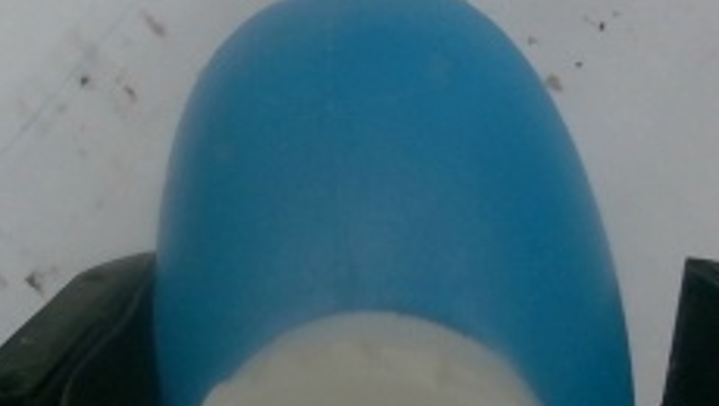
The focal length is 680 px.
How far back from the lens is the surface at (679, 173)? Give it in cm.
About 22 cm

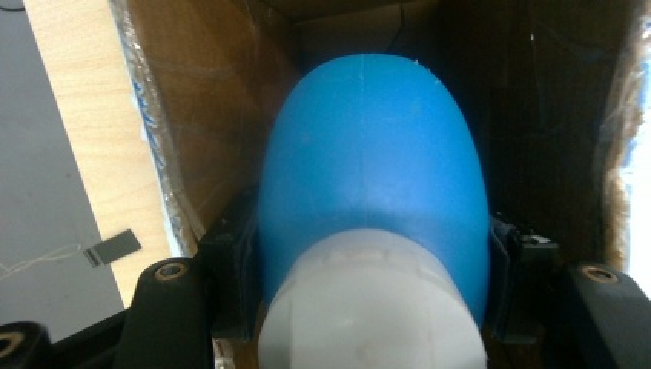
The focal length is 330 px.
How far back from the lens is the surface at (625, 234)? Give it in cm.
About 7 cm

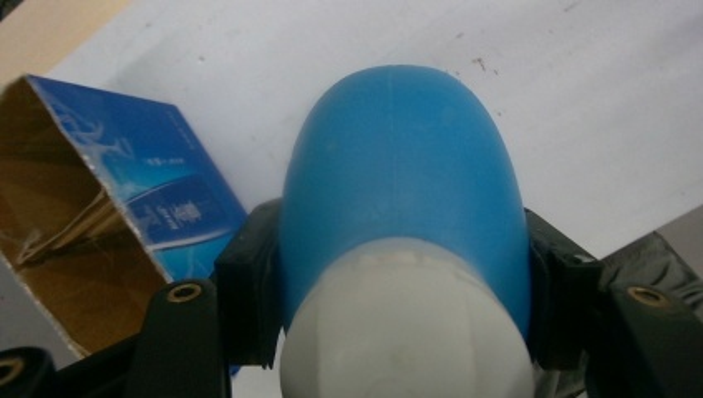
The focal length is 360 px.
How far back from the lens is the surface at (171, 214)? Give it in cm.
About 28 cm

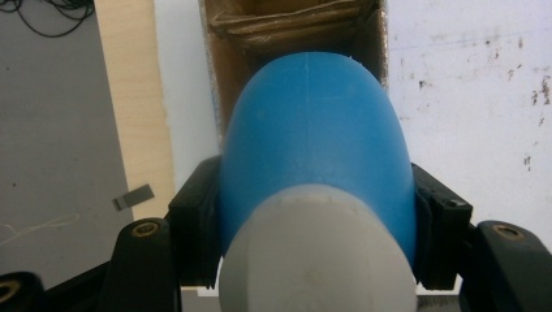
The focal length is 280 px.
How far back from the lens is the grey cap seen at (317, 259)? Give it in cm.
About 5 cm

